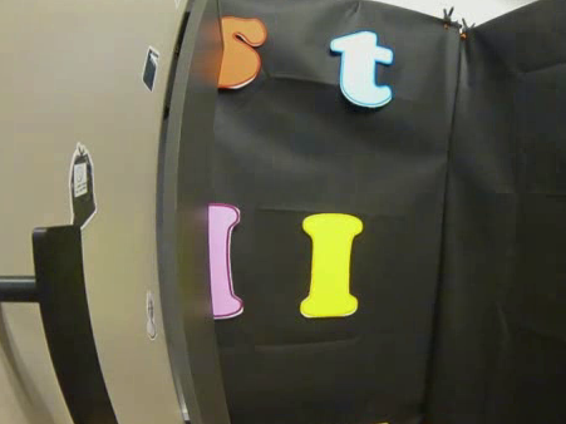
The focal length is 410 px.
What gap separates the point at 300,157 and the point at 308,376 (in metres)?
0.664

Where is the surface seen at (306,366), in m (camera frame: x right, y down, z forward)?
(0.047, 0.471, 1.019)

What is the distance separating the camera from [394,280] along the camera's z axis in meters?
1.048

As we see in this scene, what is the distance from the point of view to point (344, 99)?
1033 millimetres

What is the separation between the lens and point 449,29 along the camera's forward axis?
3.587 ft

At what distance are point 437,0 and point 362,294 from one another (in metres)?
1.134

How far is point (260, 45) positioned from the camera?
0.996 metres

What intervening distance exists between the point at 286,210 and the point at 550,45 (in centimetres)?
80.6

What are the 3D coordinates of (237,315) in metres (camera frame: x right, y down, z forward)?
(-0.123, 0.290, 0.990)

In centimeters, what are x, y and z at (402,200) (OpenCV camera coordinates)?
(32.0, -3.9, 105.4)

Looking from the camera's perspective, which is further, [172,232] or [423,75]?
[423,75]

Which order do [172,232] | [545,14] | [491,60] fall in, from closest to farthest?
[172,232] → [545,14] → [491,60]

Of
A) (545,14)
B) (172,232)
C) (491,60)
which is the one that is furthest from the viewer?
(491,60)

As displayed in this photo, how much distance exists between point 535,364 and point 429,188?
60.4 cm

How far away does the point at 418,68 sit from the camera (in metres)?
1.068

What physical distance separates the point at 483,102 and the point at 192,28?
2.793 ft

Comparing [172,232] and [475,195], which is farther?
[475,195]

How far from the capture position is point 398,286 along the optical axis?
1.050 m

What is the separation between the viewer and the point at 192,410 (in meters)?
0.414

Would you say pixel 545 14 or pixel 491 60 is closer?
pixel 545 14

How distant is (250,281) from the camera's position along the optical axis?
100.3 centimetres

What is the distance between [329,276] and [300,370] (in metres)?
0.306

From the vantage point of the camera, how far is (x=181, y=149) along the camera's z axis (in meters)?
0.430
